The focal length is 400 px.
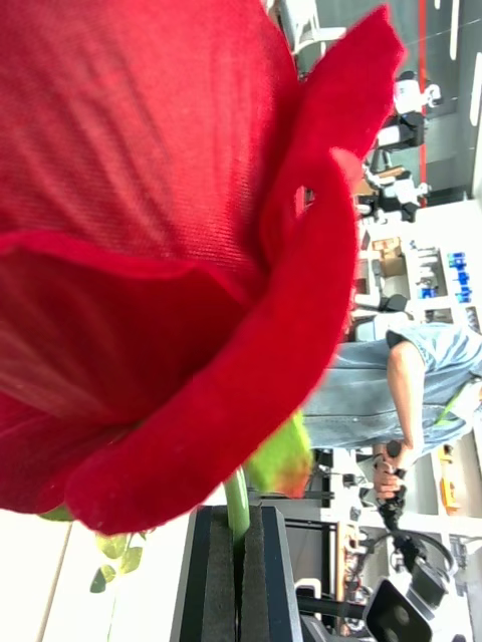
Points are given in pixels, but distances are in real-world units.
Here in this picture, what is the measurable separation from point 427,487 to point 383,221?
10.668 feet

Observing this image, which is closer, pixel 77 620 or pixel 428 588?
pixel 428 588

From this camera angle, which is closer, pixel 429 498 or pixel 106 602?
pixel 106 602

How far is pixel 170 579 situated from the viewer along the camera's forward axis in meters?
0.693

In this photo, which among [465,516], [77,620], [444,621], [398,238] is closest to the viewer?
[444,621]

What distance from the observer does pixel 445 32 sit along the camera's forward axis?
4.317 metres

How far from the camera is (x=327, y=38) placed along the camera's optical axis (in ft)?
13.122

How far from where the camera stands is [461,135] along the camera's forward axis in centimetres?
498.4

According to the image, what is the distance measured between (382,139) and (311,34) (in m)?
2.572

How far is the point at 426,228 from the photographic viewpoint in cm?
539.5

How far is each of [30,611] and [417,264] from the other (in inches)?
225.12

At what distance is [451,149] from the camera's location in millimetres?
5142

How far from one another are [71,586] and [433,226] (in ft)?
19.251

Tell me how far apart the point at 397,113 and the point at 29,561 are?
258.0 centimetres

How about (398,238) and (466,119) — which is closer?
(466,119)

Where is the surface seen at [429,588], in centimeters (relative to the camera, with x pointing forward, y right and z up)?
(25.6, 12.5, -17.6)

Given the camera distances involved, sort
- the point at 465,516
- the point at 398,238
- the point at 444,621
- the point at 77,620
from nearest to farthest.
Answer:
the point at 444,621 → the point at 77,620 → the point at 465,516 → the point at 398,238

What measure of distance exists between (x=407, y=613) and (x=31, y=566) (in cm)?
43.2

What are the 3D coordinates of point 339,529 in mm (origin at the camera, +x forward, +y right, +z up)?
(2416, 624, -1289)

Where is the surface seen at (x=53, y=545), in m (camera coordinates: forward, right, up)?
(0.497, -0.236, -0.287)

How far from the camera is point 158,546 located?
68.1 centimetres

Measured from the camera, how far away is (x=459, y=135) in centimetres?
499.1

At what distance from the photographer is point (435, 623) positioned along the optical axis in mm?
237
